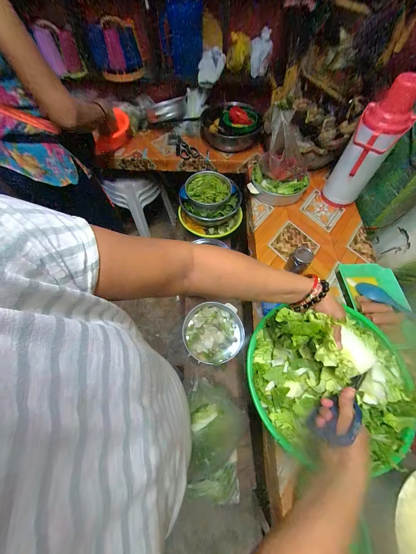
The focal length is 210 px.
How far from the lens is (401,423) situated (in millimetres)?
375

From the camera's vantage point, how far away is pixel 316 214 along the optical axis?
0.85 m

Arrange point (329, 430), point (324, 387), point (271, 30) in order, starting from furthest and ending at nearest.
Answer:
point (271, 30) > point (324, 387) > point (329, 430)

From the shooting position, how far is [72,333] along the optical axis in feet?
0.52

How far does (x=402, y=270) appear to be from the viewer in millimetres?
698

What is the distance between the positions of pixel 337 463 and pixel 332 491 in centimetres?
3.4

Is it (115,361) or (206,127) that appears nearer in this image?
(115,361)

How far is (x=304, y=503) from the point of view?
10.36 inches

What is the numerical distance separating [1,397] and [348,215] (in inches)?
40.54

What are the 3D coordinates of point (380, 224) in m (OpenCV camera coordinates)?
(0.631, -0.194, 0.778)

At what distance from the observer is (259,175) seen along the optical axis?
2.755ft

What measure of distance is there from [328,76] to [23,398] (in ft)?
5.06

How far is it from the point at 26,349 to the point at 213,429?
63.2 cm

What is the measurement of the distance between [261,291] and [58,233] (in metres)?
0.28

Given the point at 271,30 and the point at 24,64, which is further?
the point at 271,30

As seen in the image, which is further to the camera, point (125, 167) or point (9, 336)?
point (125, 167)

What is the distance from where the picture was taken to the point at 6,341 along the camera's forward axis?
131 mm

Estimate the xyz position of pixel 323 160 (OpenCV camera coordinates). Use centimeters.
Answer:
(48.2, -48.9, 88.9)

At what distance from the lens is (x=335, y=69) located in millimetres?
1003

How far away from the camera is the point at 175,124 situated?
1157 mm

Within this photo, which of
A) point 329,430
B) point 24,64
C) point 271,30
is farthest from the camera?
point 271,30

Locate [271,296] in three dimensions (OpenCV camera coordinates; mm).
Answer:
(110, 34, 364)

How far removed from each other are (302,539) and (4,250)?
0.39 metres
